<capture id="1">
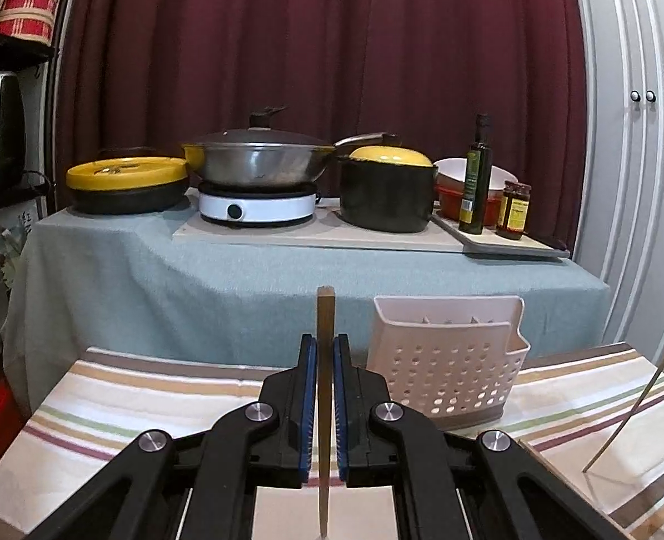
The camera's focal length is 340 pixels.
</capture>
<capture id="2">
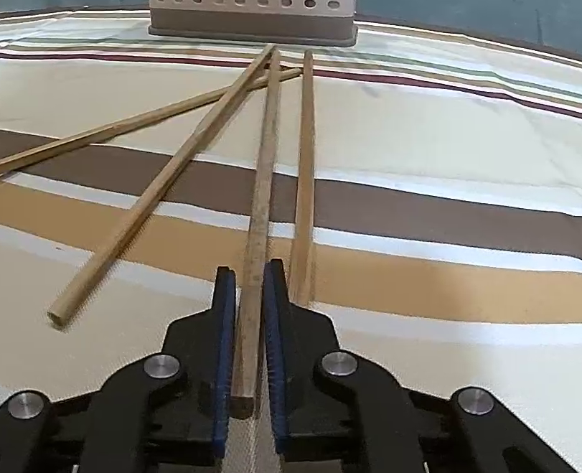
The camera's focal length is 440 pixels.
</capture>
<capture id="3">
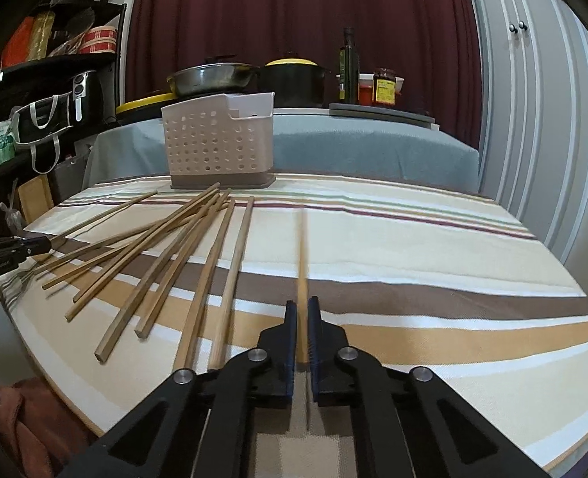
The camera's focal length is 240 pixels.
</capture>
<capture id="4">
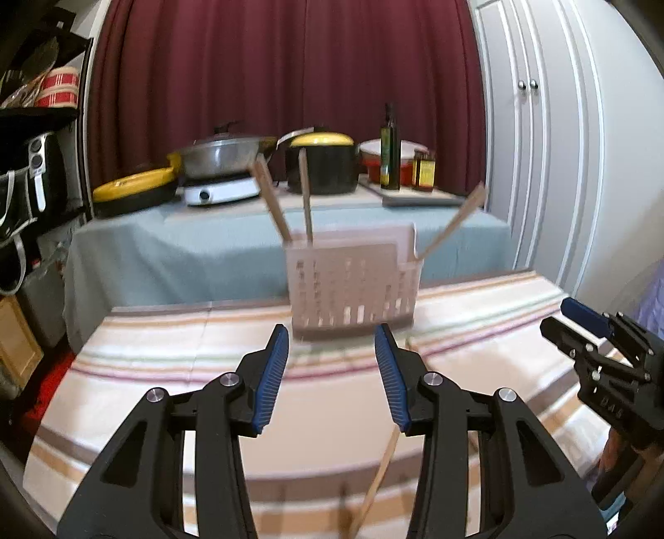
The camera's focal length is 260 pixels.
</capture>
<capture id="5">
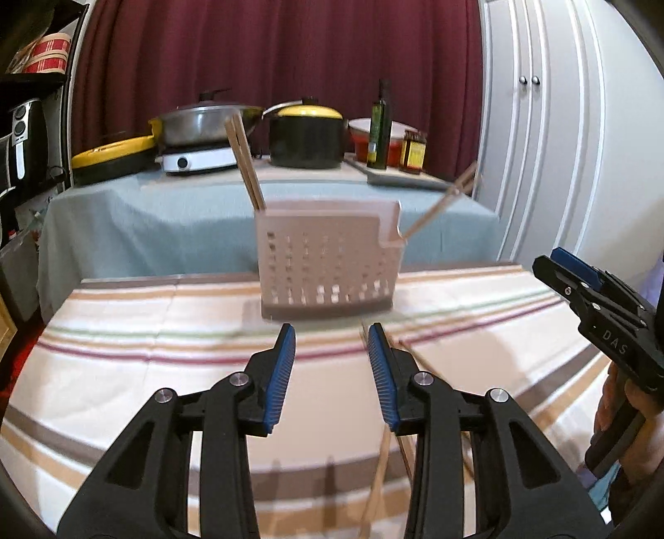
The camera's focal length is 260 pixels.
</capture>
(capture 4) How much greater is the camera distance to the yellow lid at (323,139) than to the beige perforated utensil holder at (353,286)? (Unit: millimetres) Looks like 297 mm.
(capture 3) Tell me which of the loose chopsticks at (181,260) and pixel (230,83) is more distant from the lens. Pixel (230,83) is further away.
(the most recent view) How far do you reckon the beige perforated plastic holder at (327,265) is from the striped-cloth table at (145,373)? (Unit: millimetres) My estimate is 257 mm.
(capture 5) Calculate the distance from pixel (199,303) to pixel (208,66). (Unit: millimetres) ~961 mm
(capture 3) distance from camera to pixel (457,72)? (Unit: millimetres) Close to 586 mm.
